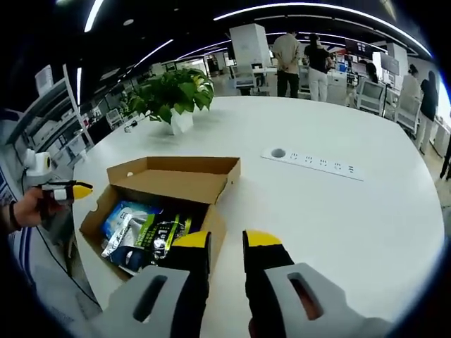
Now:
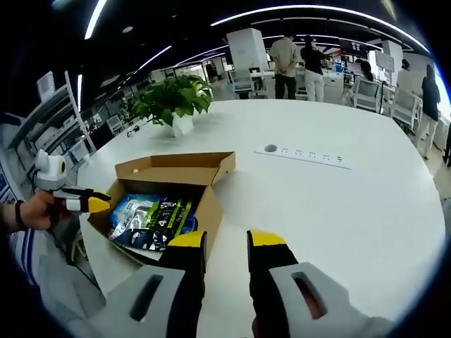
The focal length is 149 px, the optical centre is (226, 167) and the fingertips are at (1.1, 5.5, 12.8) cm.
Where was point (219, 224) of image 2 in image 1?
[223, 239]
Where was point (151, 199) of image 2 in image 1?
[146, 210]
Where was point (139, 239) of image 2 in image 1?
[133, 260]
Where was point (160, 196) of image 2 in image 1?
[155, 207]
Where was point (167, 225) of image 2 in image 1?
[164, 246]
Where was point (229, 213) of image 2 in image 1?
[233, 226]
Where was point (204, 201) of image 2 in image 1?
[207, 221]
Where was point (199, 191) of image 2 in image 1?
[201, 210]
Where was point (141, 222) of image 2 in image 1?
[135, 239]
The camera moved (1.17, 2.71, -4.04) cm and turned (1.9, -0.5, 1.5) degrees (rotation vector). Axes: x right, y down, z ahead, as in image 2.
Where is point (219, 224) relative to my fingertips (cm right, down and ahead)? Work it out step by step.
Same point in image 1: (223, 239)
Lens distortion: too large to triangulate
Depth by eye ≈ 26.5 cm
Right of the camera ≈ -1.3 cm
Down from the camera ≈ 10.7 cm
Offset = (right, down, depth) - fingertips = (-1.3, 10.7, 26.5) - (1.1, 5.5, 12.8) = (-2.4, 5.2, 13.7) cm
If I closed now, would that point be between the fingertips? no
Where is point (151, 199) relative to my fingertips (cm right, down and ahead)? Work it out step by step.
Same point in image 1: (146, 210)
Lens distortion: too large to triangulate
Depth by eye ≈ 30.1 cm
Right of the camera ≈ -17.0 cm
Down from the camera ≈ 7.3 cm
Offset = (right, down, depth) - fingertips = (-17.0, 7.3, 30.1) - (1.1, 5.5, 12.8) = (-18.1, 1.8, 17.3) cm
If I closed now, would that point be between the fingertips? no
